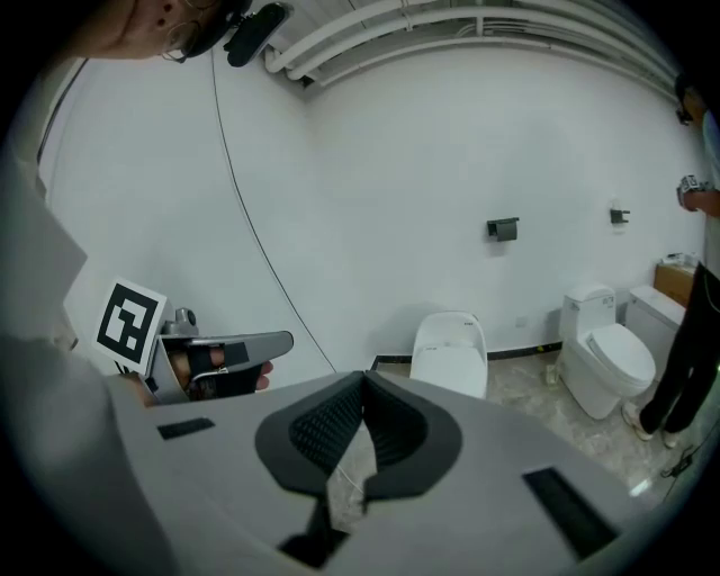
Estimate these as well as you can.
**If I'm looking through this camera, how far away is pixel (503, 325)? In inches, please. No need to be exact. Spell it out.**
forty-two inches

**Please report the distance between the lens and pixel (406, 317). In inches, please. No need to be exact. Spell it out.**
fifty-two inches

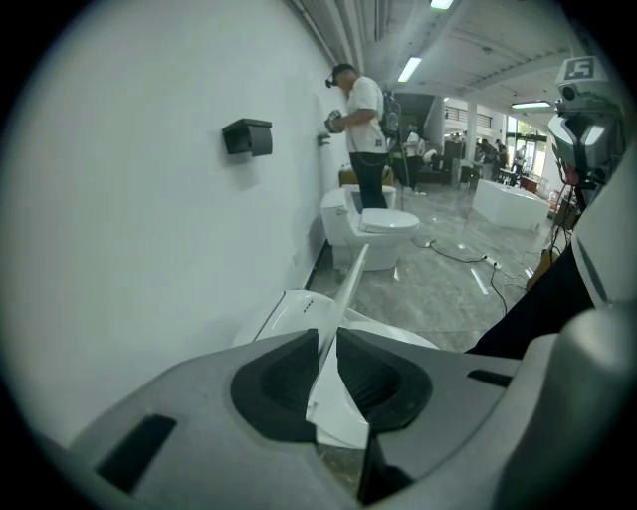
**If I'm looking through this camera, how far away is pixel (234, 244)? In inches, please. No need to be exact. Spell it out.**
twenty inches

**Please report the distance between the lens and pixel (214, 135). In inches, please. No need to be exact. Spell it out.**
fourteen inches

